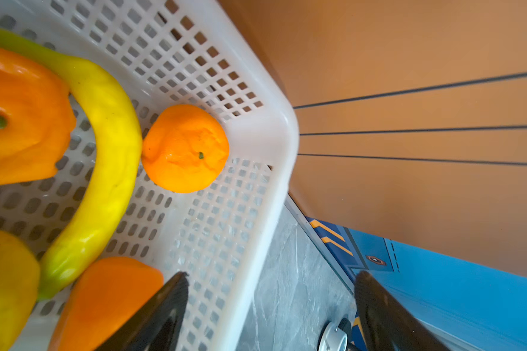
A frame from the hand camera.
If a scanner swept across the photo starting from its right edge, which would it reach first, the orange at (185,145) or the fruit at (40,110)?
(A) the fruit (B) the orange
B
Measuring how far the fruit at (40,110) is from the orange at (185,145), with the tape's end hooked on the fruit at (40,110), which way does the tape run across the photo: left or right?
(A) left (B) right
B
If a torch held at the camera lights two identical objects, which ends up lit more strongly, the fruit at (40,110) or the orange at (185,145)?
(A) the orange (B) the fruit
B
